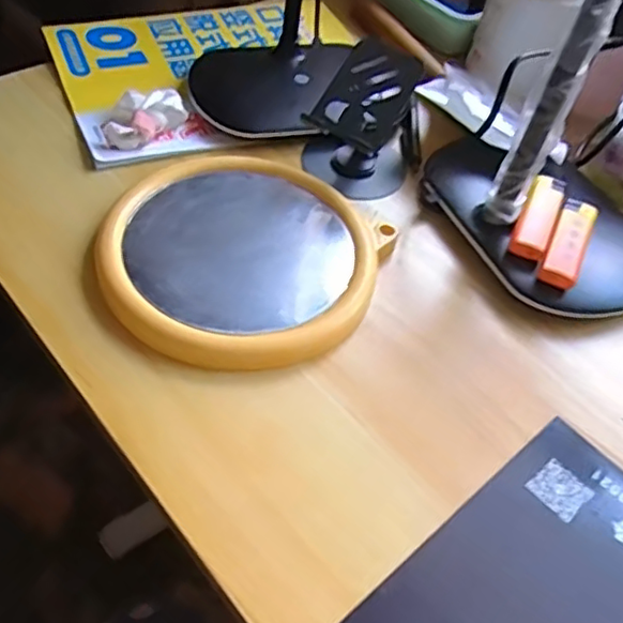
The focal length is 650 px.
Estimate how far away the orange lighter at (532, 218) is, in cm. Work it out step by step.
Endpoints: (552, 177), (522, 258)
Real size ≈ 6.1 cm
Size in pixels = √((552 - 522)² + (258 - 177)²) = 86 px
Depth = focal length × real size / size in pixels = 650 × 6.1 / 86 = 46.1 cm
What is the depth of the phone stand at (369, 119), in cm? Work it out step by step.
Endpoints: (365, 37), (364, 200)
Real size ≈ 12.5 cm
Size in pixels = √((365 - 364)² + (200 - 37)²) = 163 px
Depth = focal length × real size / size in pixels = 650 × 12.5 / 163 = 49.8 cm
